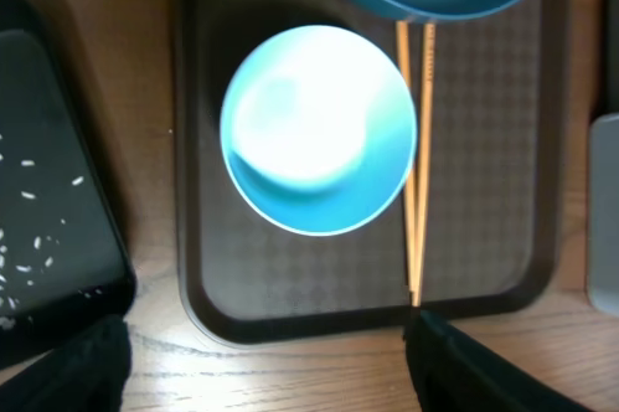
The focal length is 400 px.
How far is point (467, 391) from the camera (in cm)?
7.0
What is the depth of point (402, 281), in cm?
30.5
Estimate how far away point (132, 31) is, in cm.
24.9
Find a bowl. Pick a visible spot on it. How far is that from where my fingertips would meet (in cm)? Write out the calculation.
Where the fingertips would meet: pixel (260, 334), depth ≈ 9.5 cm
Bowl: pixel (318, 114), depth ≈ 27.6 cm
Ahead = object depth - fingertip depth = 27.6 - 9.5 = 18.1 cm
Right of the fingertips ≈ 3.8 cm
Down from the fingertips ≈ -8.7 cm
Straight-line distance = √(ahead² + right² + down²) = √(18.1² + 3.8² + (-8.7)²) = 20.4 cm
